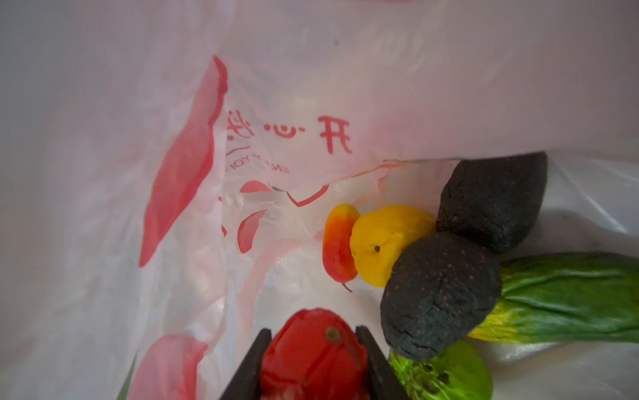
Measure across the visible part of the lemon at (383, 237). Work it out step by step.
Physical size ≈ 7.3 cm
Endpoints: (356, 269), (411, 207)
Size in pixels = sqrt((411 - 356)^2 + (269 - 207)^2) = 83 px
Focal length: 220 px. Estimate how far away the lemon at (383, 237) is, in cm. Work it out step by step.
Depth = focal length * physical size / size in pixels = 220 * 7.3 / 83 = 19.3 cm
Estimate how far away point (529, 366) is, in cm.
15.6
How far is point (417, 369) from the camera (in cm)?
16.2
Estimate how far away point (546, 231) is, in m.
0.152
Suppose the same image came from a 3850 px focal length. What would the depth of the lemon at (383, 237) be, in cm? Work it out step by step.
Depth = focal length * physical size / size in pixels = 3850 * 7.3 / 83 = 338.6 cm
